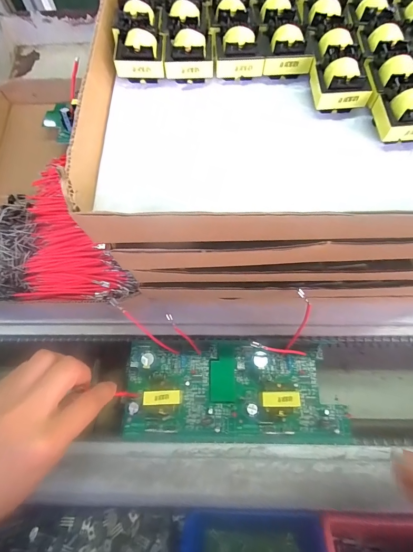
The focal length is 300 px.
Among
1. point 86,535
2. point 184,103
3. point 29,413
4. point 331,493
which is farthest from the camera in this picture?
point 86,535

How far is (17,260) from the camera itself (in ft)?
1.09

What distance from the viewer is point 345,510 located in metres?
0.25

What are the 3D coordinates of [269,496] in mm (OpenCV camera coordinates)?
(56, 195, 265)

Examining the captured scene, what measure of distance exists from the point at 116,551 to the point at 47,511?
0.08 meters

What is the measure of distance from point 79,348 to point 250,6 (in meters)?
0.42

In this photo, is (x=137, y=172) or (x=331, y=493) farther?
(x=331, y=493)

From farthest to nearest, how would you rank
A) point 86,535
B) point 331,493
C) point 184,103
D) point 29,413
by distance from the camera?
1. point 86,535
2. point 331,493
3. point 184,103
4. point 29,413

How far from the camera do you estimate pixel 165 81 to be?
0.758 feet

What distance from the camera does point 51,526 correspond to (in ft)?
0.95

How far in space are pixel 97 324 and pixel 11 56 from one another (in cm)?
45.9

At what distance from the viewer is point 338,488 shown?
26.0cm

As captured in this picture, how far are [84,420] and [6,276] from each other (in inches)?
7.58

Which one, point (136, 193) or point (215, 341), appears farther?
point (215, 341)

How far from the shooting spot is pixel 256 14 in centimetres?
21.8

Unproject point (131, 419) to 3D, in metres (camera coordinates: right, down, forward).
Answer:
(-0.075, 0.145, 0.301)

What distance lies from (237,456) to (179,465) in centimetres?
5.4

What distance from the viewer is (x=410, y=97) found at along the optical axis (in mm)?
184

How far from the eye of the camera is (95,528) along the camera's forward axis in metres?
0.29

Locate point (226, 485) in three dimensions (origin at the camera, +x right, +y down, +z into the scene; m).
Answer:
(0.018, 0.186, 0.265)

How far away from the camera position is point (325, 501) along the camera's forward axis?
0.26 meters

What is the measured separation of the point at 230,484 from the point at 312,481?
2.88 inches

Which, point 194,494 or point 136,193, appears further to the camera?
point 194,494
